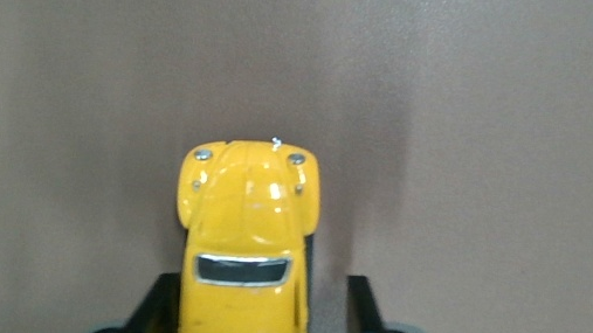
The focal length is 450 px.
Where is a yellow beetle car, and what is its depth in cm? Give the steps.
Position in the image: (249, 194)
Opposite edges: (181, 274), (309, 276)
Size in the image = √((309 − 181)² + (276 − 274)²) = 128 px
Real size ≈ 3.7 cm
Depth = focal length × real size ÷ size in the image = 450 × 3.7 ÷ 128 = 13.0 cm
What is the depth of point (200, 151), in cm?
14.1
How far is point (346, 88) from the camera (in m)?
0.16
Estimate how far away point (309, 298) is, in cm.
16.6
